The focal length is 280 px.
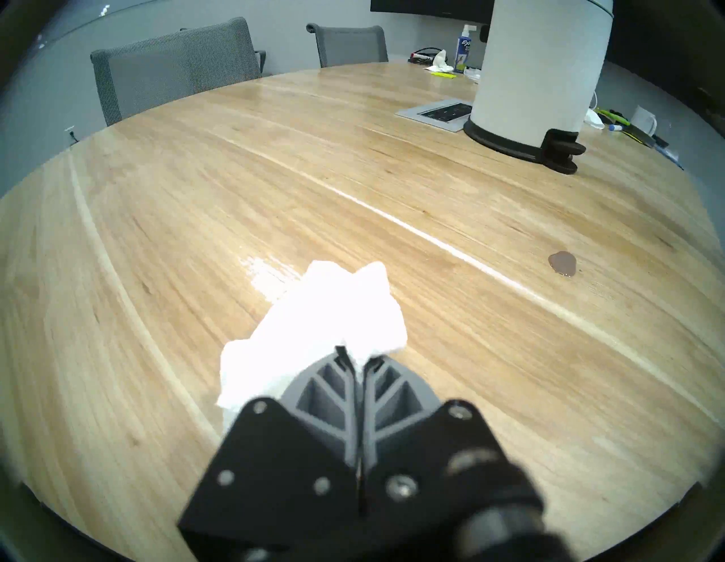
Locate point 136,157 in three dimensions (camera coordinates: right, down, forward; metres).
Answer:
(-0.310, -0.168, 0.327)

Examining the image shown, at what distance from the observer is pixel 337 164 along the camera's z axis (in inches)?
12.20

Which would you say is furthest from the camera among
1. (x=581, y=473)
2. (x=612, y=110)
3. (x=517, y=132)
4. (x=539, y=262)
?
(x=612, y=110)

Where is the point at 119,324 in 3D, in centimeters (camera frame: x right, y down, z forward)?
(-15.5, 2.9, 15.4)

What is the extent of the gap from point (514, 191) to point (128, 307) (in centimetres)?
36.9

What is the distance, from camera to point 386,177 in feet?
0.966

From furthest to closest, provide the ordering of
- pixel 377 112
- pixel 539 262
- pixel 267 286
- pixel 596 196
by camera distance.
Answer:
pixel 377 112
pixel 596 196
pixel 539 262
pixel 267 286

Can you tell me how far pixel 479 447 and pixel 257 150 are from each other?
376 mm

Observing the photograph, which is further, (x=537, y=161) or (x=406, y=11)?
(x=406, y=11)

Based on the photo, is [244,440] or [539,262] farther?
[539,262]

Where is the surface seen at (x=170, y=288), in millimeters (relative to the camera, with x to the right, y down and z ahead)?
(-130, 6, 177)

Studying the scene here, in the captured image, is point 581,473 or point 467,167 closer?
point 581,473

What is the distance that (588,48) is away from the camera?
0.241 metres

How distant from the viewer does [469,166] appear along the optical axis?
1.073 feet

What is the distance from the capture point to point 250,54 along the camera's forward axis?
0.688 m

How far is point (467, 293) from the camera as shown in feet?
0.609

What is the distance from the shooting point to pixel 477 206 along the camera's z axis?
10.41 inches

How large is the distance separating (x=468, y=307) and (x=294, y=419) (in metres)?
0.140

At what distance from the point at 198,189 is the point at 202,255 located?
0.357 feet

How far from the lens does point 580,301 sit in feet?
0.608

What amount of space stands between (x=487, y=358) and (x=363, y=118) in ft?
1.410

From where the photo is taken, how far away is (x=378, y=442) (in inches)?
2.53

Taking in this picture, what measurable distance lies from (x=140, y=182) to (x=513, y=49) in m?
0.485
